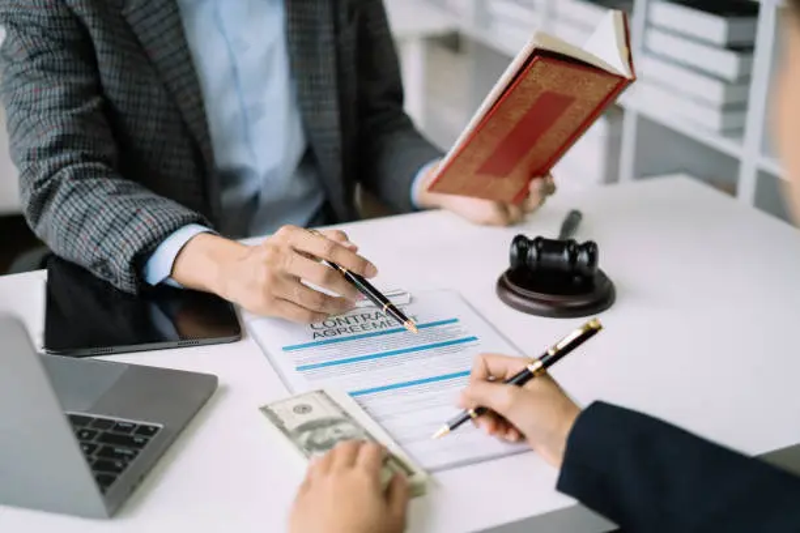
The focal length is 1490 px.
The black tablet lies at roughly 4 ft from the camera.
In this image, the depth of the point at [750, 306] is roughly 4 ft.
The picture puts the us dollar bill at a depth of 4 ft.
